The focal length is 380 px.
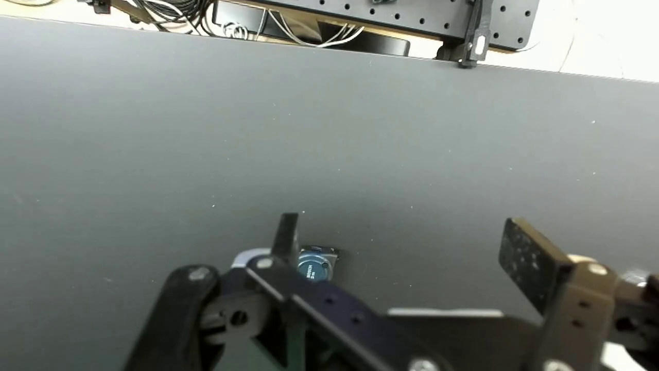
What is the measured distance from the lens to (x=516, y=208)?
1.663 ft

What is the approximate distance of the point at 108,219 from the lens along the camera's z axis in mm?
515

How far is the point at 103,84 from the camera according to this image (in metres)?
0.474

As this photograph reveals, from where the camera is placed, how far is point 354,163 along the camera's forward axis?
19.43 inches

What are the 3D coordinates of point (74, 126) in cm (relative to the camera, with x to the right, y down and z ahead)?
(-33.1, -7.9, 48.7)

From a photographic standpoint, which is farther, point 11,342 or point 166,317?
point 11,342

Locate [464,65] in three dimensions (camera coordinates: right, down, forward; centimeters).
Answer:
(16.0, -14.7, 45.7)

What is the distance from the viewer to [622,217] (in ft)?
1.670

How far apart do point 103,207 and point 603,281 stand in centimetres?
55.8

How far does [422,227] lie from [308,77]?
0.248m

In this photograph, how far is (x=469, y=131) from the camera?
48.3 centimetres

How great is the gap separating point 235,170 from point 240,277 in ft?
1.309

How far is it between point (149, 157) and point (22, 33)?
0.205 metres

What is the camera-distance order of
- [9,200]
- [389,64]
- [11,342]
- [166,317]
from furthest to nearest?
[11,342], [9,200], [389,64], [166,317]

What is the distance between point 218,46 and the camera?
462 millimetres

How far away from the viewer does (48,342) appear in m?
0.561

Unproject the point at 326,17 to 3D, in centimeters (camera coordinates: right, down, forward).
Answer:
(-0.7, -21.6, 48.0)

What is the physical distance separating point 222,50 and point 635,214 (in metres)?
0.579

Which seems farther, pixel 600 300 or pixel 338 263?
pixel 338 263

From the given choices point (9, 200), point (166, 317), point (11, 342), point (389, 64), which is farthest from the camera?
point (11, 342)

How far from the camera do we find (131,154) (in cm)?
49.4

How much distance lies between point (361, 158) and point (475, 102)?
0.522ft

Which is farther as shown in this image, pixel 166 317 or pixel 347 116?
pixel 347 116
